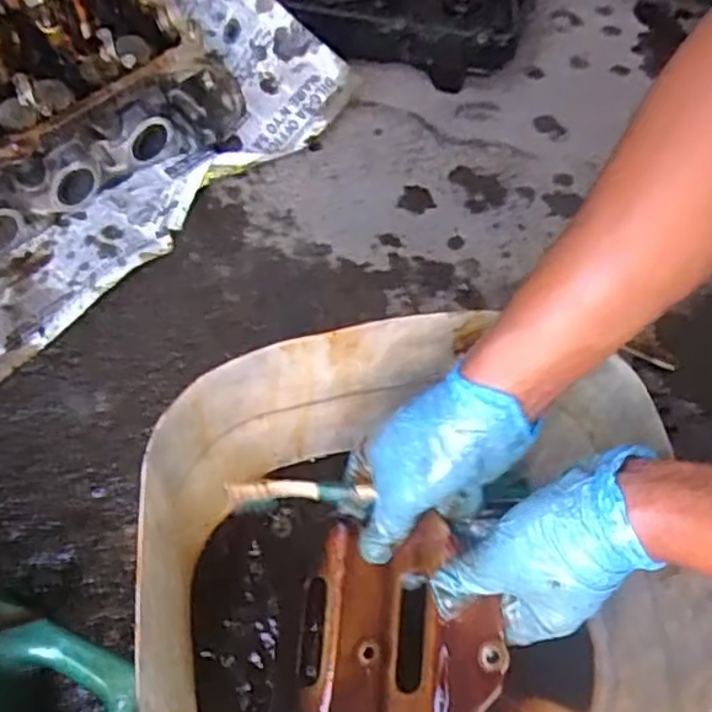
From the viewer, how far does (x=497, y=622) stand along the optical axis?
405mm

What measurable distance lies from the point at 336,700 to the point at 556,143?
0.596 metres

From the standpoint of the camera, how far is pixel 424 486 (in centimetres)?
42.0

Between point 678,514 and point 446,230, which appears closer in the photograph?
point 678,514

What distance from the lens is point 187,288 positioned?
686 mm

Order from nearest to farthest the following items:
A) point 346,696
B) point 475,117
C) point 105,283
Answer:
1. point 346,696
2. point 105,283
3. point 475,117

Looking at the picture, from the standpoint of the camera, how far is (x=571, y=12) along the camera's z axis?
3.035 ft

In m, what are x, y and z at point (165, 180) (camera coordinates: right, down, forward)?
(-0.187, -0.163, 0.751)

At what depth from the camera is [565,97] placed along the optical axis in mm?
852

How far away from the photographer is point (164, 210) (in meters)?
0.722

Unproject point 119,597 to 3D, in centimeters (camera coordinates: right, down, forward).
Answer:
(-17.6, 17.9, 52.2)

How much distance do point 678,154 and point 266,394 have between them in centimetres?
25.5

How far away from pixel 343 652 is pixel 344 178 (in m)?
0.471

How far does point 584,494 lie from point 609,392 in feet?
0.400

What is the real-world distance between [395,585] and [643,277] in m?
0.217

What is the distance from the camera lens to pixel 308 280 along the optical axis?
2.262 feet

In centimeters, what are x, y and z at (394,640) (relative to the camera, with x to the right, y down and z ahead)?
(2.2, 17.2, 43.2)

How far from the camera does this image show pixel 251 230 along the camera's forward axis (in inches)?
28.35

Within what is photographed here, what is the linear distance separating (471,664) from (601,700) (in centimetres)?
12.6

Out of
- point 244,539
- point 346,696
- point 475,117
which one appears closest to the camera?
point 346,696

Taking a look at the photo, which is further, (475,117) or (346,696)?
(475,117)

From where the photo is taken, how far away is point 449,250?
0.721 m
